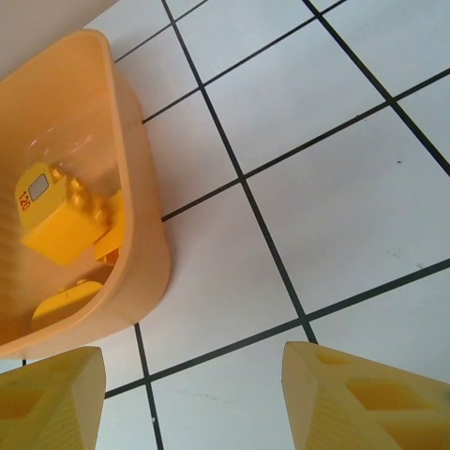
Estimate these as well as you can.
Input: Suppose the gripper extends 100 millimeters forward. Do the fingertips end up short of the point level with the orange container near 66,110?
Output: Yes.
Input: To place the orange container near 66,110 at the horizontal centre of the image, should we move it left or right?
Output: Right.
